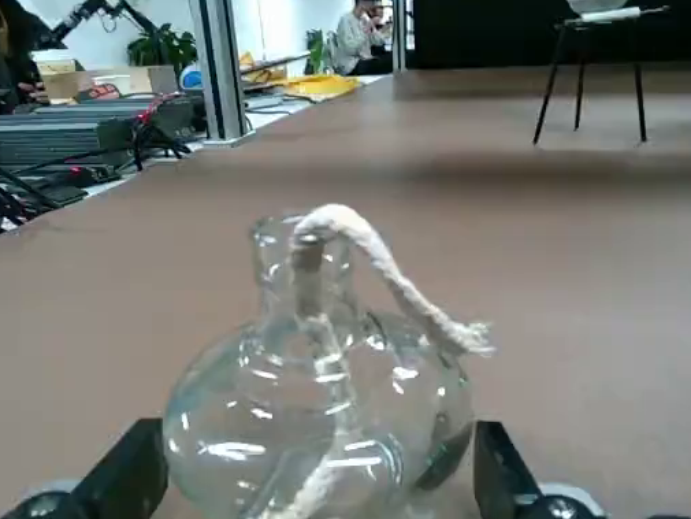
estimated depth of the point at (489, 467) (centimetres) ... 12.2
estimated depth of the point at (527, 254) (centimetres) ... 32.3
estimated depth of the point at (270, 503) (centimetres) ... 11.6
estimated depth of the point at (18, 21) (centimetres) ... 152.2
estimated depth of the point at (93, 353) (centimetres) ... 25.0
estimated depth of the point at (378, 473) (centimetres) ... 11.7
